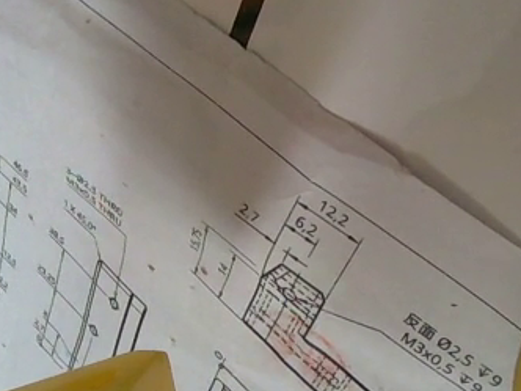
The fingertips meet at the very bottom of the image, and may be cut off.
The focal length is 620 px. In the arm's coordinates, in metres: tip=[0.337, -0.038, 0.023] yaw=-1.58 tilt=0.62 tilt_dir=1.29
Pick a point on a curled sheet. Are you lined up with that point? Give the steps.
Curled sheet: at (77, 182)
Spot straight below the gripper: (388, 339)
Gap right in the image ≈ -0.080 m
Gap up in the image ≈ 0.013 m
Image right, in the arm's axes = (cos(yaw), sin(yaw)) = (cos(-1.58), sin(-1.58)) = (-0.009, -1.000)
Image up, in the arm's axes = (-sin(yaw), cos(yaw)) = (1.000, -0.009)
Move = gap right × image right + gap up × image up = -0.080 × (-0.009, -1.000) + 0.013 × (1.000, -0.009) = (0.014, 0.080) m
Target = tip + move = (0.337, -0.038) + (0.014, 0.080) = (0.351, 0.042) m
Distance to move = √(0.014² + 0.080²) = 0.081 m
Lined up (within 0.02 m)? 0.081 ≥ 0.02, so no
